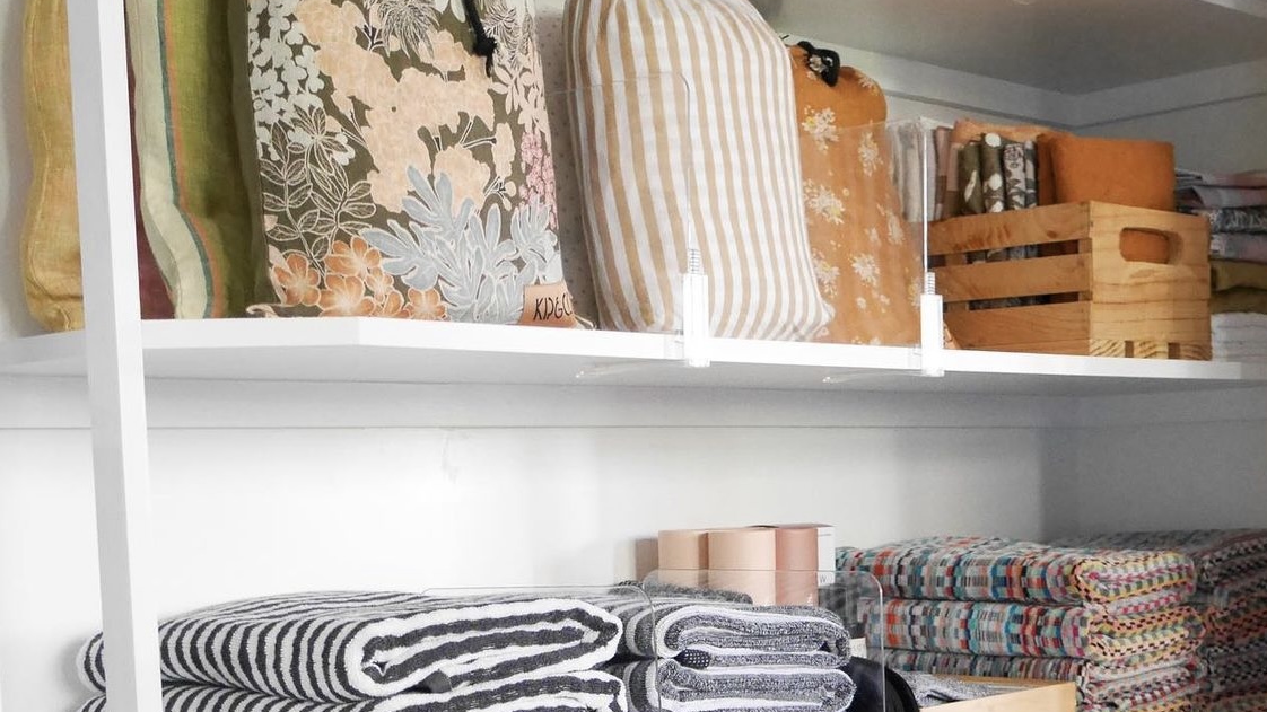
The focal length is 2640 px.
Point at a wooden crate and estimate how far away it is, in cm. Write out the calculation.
Pixel: (1077, 283)
Opposite edges: (934, 269), (1205, 292)
Apparent span = sqrt((1205 - 934)^2 + (292 - 269)^2) = 272 px
True span ≈ 26.6 cm
Depth = focal length * true span / apparent span = 2640 * 26.6 / 272 = 258.2 cm
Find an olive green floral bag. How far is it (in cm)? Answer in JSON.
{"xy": [395, 107], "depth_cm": 189.8}
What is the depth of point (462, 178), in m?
1.931
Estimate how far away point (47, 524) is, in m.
2.022
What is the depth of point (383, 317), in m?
1.873
